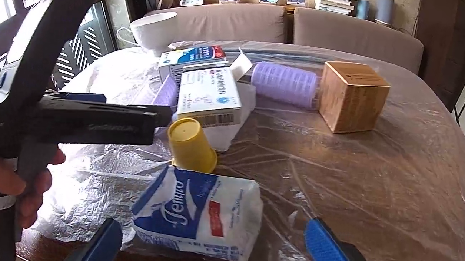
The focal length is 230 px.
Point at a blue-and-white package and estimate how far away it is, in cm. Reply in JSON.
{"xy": [211, 215], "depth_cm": 12.7}
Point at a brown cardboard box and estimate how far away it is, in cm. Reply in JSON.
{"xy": [355, 93], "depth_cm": 17.0}
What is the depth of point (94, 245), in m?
0.08
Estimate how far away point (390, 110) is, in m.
0.22
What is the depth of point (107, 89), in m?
0.30
